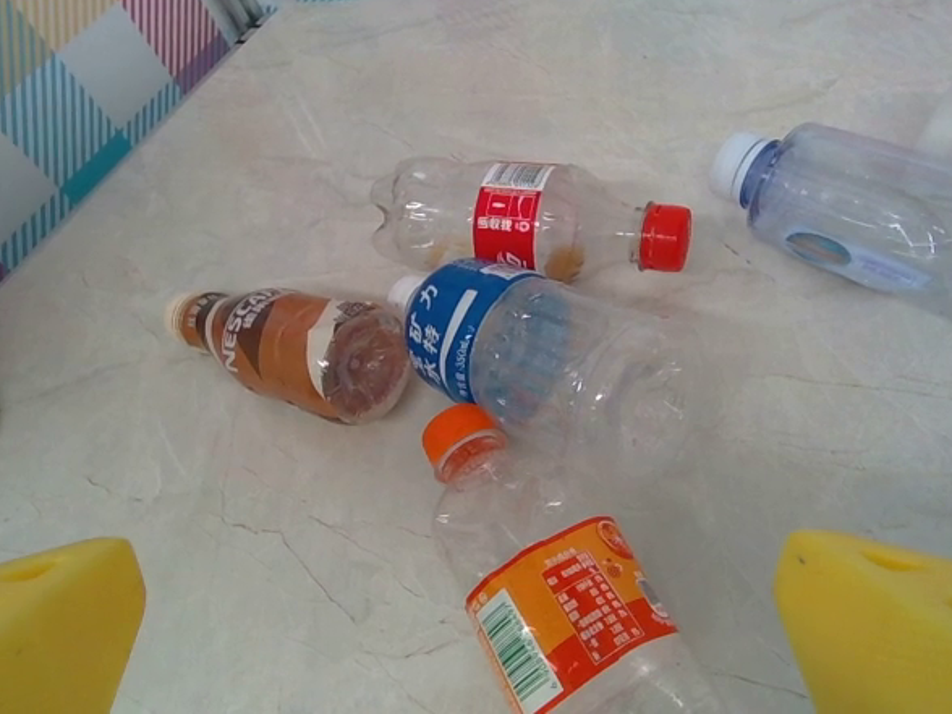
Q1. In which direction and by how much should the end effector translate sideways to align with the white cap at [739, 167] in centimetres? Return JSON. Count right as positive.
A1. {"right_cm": 13.2}

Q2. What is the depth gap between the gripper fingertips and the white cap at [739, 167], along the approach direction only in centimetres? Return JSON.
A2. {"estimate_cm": 22.6}

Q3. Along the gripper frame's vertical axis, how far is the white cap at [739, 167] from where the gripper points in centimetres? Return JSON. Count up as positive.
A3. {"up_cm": 1.0}

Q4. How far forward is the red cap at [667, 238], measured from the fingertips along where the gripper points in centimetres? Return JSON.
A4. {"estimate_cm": 19.9}

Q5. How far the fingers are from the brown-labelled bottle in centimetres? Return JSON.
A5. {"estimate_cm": 19.3}

